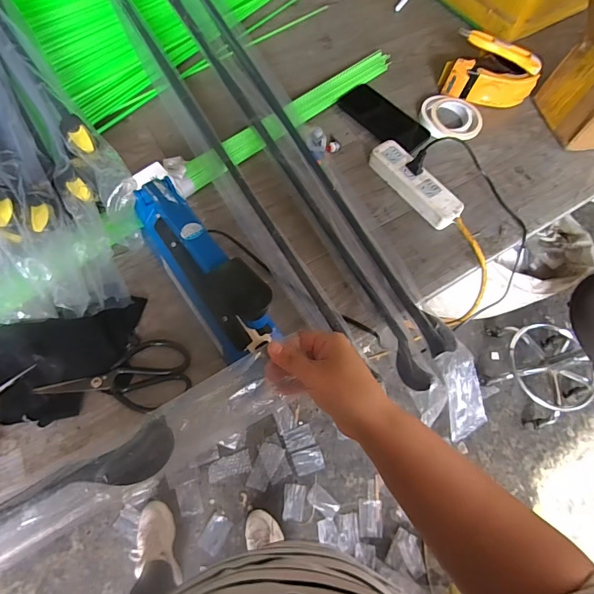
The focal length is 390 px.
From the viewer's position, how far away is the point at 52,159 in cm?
52.8

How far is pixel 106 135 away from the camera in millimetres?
635

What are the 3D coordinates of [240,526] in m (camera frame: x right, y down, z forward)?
(-0.155, 0.635, 1.089)

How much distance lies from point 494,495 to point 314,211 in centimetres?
42.3

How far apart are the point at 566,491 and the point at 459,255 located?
95.1cm

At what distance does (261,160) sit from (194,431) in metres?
0.822

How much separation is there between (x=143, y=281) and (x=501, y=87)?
68.6 cm

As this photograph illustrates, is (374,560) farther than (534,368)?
No

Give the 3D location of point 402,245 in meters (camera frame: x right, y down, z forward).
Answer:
(0.162, -0.079, 0.603)

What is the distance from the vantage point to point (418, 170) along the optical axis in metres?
0.616

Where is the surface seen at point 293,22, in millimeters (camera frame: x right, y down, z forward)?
(-8, -541, 776)

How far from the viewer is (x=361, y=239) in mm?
584

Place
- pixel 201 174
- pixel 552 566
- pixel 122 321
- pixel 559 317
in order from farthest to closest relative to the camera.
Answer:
pixel 559 317 → pixel 201 174 → pixel 122 321 → pixel 552 566

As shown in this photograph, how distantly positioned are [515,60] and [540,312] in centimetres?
94.2

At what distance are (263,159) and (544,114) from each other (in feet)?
1.742

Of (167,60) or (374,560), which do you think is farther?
(374,560)

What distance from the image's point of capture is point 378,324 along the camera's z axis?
21.40 inches

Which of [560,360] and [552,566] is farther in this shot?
[560,360]

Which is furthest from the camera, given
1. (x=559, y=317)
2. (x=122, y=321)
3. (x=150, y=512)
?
(x=559, y=317)

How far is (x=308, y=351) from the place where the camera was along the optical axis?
1.214 ft

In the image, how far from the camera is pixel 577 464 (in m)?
1.151

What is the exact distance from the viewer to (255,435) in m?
1.171

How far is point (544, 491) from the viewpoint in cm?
112.6
